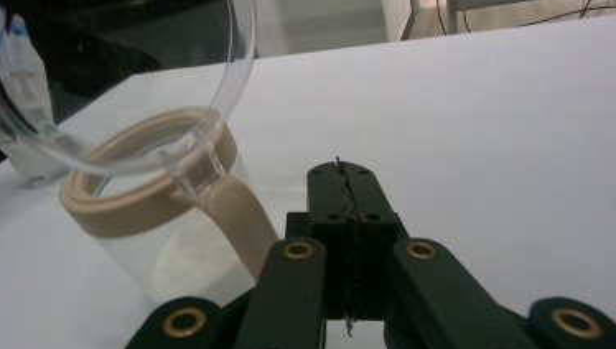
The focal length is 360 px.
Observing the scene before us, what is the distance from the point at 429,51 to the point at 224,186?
32.9 centimetres

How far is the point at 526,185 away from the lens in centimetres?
20.7

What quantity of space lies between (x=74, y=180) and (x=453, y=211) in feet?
0.646

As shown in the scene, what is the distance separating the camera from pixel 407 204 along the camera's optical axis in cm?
22.1

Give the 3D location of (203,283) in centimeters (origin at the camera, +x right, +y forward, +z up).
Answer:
(-5.0, 17.0, -5.2)

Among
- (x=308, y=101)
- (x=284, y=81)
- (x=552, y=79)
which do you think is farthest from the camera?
(x=284, y=81)

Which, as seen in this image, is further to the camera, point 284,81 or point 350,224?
point 284,81

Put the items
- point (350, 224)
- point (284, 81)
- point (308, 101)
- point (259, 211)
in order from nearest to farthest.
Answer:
point (350, 224)
point (259, 211)
point (308, 101)
point (284, 81)

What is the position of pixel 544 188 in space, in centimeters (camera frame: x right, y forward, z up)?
(13.4, 20.1, -0.8)

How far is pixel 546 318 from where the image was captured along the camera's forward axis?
0.055 metres

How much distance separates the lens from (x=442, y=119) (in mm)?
281

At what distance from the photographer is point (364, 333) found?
16.8cm

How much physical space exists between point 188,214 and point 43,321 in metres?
0.165

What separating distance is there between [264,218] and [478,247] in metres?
0.117

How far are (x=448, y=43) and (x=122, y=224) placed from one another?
370mm

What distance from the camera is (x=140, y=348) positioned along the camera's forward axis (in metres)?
0.051

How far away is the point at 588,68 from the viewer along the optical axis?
0.280m

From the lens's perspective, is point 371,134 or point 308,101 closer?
point 371,134

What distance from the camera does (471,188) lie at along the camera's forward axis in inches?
8.52

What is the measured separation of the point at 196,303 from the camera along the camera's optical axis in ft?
0.197

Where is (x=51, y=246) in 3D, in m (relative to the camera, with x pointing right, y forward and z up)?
(-0.209, 0.291, -0.059)

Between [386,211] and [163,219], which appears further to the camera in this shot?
[163,219]
